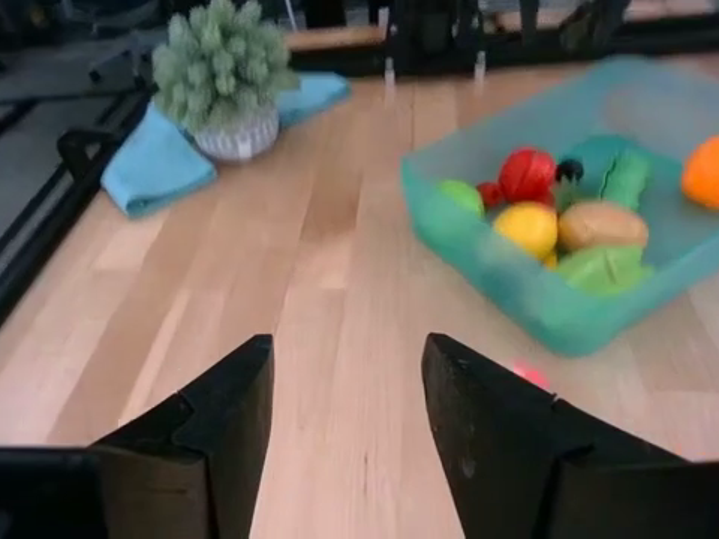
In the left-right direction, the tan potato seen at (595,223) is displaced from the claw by 7.6 in right.
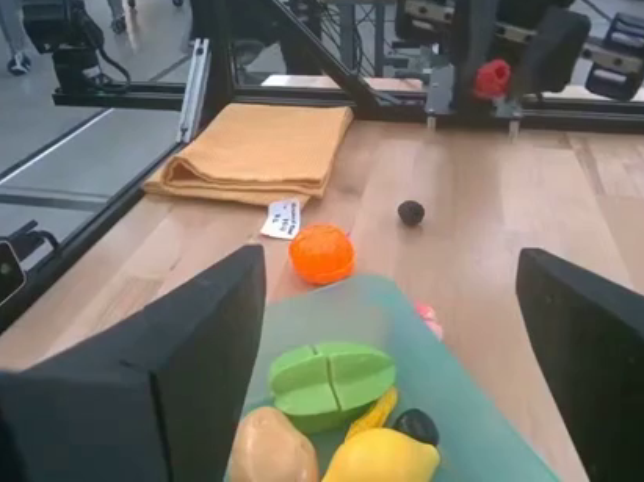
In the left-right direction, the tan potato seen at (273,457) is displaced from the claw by 1.8 in left.
